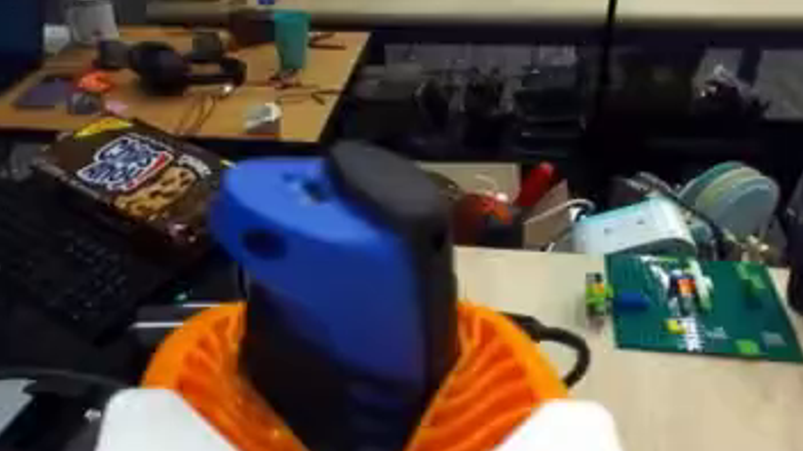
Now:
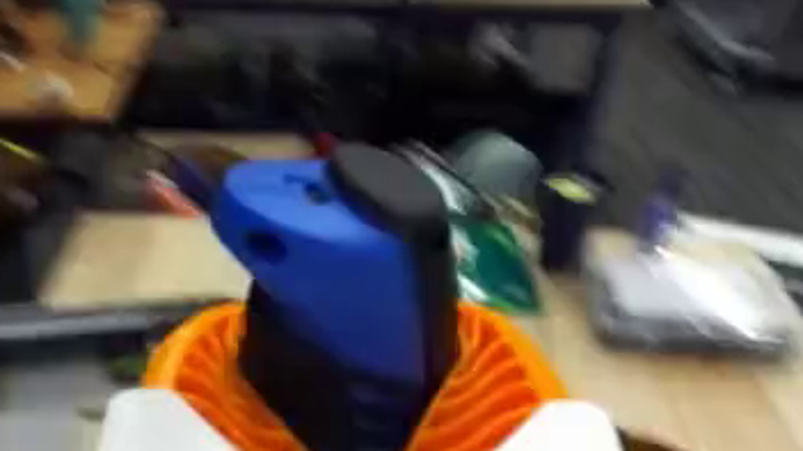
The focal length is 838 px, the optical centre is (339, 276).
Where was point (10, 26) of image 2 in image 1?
[229, 58]
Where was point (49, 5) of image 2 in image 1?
[265, 38]
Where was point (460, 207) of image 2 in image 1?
[696, 242]
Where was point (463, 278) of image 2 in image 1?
[701, 316]
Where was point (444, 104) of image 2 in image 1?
[660, 134]
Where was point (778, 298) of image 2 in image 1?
out of view
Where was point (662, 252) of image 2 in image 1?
out of view
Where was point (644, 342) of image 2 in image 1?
out of view
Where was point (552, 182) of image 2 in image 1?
out of view
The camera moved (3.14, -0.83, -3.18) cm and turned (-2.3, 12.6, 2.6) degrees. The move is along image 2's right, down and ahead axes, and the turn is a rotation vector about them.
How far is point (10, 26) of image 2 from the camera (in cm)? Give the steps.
Match in image 1: (229, 58)
Lens distortion: small
With the camera's turn undone = (229, 58) rotated by (2.3, -12.6, -2.6) degrees = (19, 18)
Parallax in x = 19 - 10 = 9 px, too small to triangulate
Estimated depth ≈ 170.2 cm
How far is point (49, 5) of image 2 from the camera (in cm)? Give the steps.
Match in image 1: (265, 38)
Lens distortion: small
With the camera's turn undone = (265, 38) rotated by (2.3, -12.6, -2.6) degrees = (58, -3)
Parallax in x = 58 - 49 = 9 px, too small to triangulate
Estimated depth ≈ 188.7 cm
